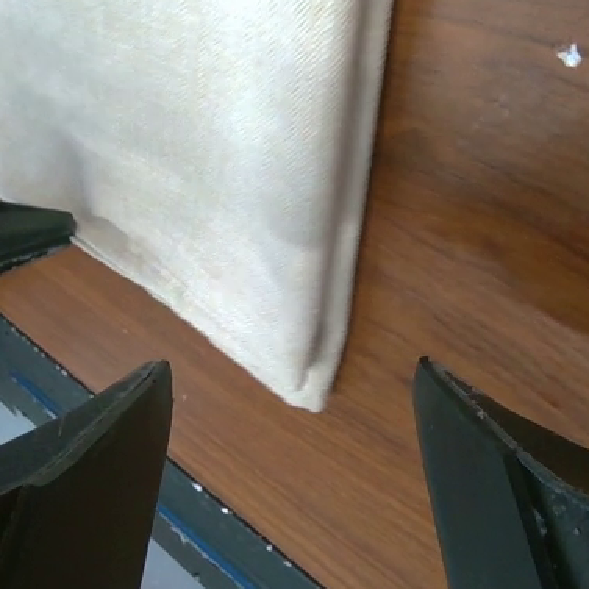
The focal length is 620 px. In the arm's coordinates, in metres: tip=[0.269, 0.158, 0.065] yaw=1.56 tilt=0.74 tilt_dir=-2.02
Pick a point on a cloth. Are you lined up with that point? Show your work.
Cloth: at (164, 77)
Where the gripper would land if lowered vertically: (413, 277)
Offset right in the image ≈ -0.098 m
Offset up in the image ≈ 0.046 m
Image right, in the arm's axes = (cos(yaw), sin(yaw)) = (cos(1.56), sin(1.56)) = (0.011, 1.000)
Image up, in the arm's axes = (-sin(yaw), cos(yaw)) = (-1.000, 0.011)
Move = offset right × image right + offset up × image up = -0.098 × (0.011, 1.000) + 0.046 × (-1.000, 0.011) = (-0.047, -0.097) m
Goal = tip + move = (0.269, 0.158) + (-0.047, -0.097) = (0.222, 0.061) m
Distance to move = √((-0.047)² + (-0.097)²) = 0.108 m
Lined up (within 0.02 m)? 0.108 ≥ 0.02, so no
